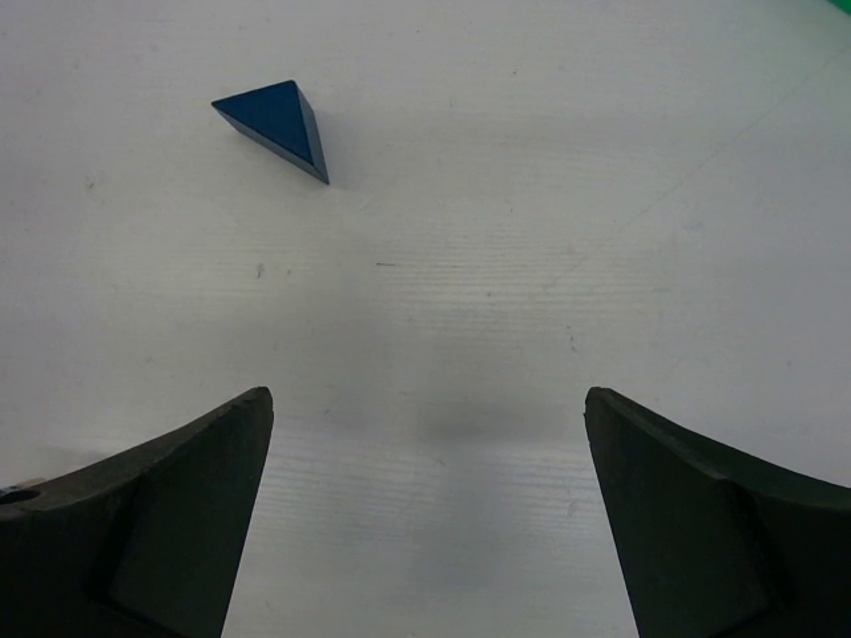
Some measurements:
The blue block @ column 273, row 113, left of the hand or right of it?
The blue block @ column 273, row 113? left.
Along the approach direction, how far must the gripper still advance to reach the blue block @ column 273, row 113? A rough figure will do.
0.14 meters more.
